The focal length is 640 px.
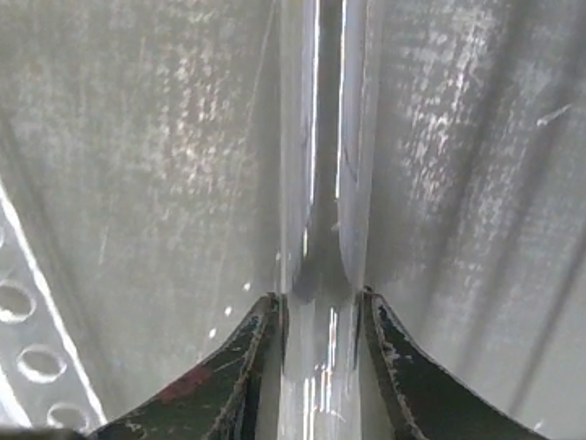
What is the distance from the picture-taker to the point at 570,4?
0.121 meters

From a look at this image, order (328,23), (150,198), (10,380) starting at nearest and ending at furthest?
1. (328,23)
2. (150,198)
3. (10,380)

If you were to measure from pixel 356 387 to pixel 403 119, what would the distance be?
7.2 centimetres

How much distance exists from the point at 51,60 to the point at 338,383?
0.101m

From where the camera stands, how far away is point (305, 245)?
145 mm

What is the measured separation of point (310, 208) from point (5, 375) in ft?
0.297

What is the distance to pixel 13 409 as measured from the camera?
0.559 feet

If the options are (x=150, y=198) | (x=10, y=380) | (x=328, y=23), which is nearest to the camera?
(x=328, y=23)

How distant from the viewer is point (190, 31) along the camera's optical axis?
0.128m

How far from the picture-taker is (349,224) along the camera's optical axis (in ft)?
0.469

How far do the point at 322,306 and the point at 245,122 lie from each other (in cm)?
4.7

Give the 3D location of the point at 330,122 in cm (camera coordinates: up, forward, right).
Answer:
(2.0, 13.2, 0.8)

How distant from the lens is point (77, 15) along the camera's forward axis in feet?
0.418

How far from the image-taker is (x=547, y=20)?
12.3 centimetres

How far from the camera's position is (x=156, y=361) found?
167 millimetres

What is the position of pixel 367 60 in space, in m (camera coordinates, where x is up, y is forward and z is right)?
(0.032, 0.127, 0.015)

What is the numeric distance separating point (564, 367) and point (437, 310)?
0.040m

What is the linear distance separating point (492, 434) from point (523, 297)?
90 mm

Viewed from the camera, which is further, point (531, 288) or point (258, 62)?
point (531, 288)

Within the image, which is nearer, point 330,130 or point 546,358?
point 330,130

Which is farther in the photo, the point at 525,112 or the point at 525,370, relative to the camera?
the point at 525,370

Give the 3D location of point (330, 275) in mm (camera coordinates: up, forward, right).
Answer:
(-13, 148, 9)

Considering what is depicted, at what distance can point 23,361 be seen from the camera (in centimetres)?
16.3
